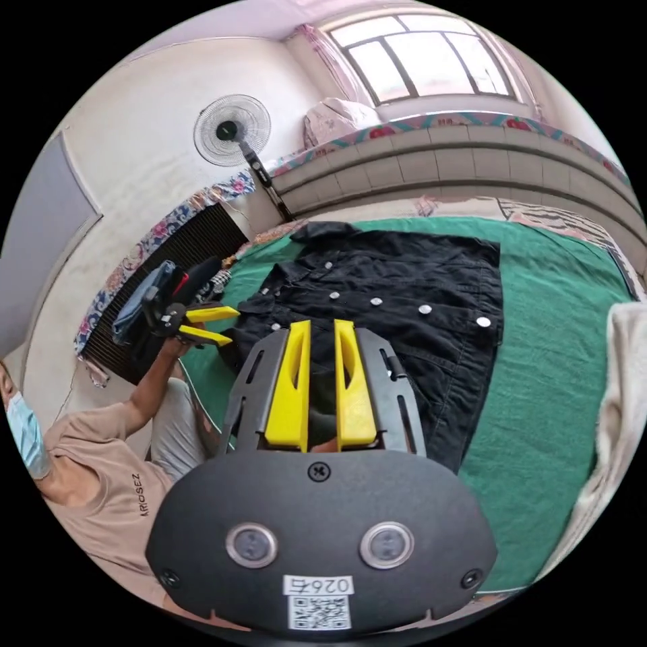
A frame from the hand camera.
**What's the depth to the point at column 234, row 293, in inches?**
50.2in

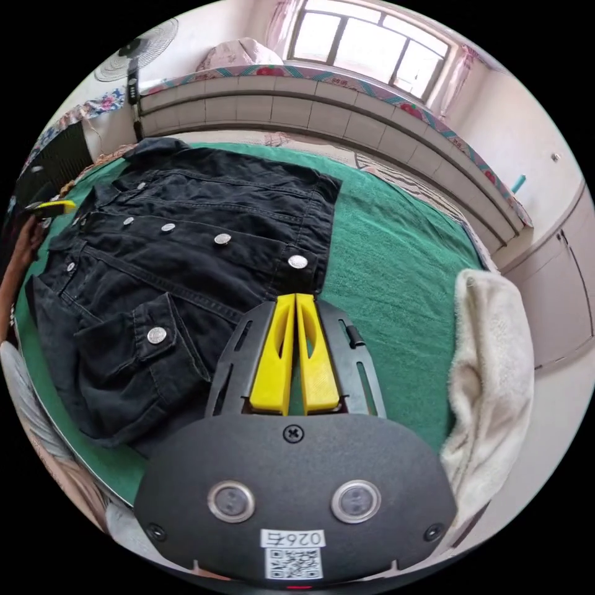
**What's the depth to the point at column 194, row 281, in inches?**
11.6in

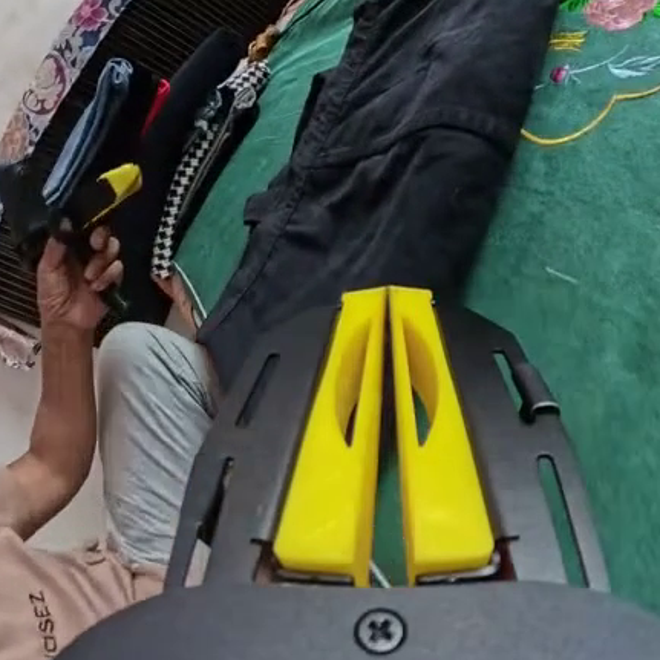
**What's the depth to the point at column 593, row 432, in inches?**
11.3in

